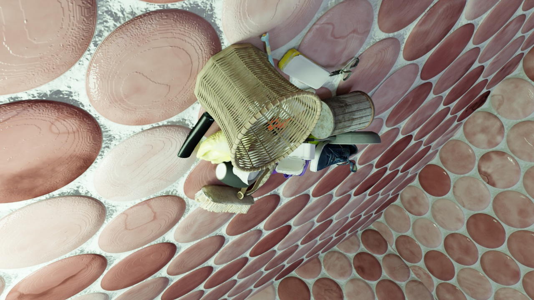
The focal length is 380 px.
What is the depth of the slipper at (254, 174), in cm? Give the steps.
Edges: (230, 154), (289, 152)
Physical size across the view ≈ 17.4 cm
Size in pixels = √((289 − 230)² + (154 − 152)²) = 59 px
Depth = focal length × physical size ÷ size in pixels = 380 × 17.4 ÷ 59 = 112.1 cm
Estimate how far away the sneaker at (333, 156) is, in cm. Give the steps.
Edges: (310, 162), (355, 163)
Physical size across the view ≈ 16.7 cm
Size in pixels = √((355 − 310)² + (163 − 162)²) = 45 px
Depth = focal length × physical size ÷ size in pixels = 380 × 16.7 ÷ 45 = 141.0 cm
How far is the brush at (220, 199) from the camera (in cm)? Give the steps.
Edges: (194, 198), (254, 200)
Physical size across the view ≈ 19.6 cm
Size in pixels = √((254 − 194)² + (200 − 198)²) = 60 px
Depth = focal length × physical size ÷ size in pixels = 380 × 19.6 ÷ 60 = 124.1 cm
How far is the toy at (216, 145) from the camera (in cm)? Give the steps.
Edges: (196, 154), (231, 154)
Physical size across the view ≈ 9.4 cm
Size in pixels = 231 − 196 = 35 px
Depth = focal length × physical size ÷ size in pixels = 380 × 9.4 ÷ 35 = 102.1 cm
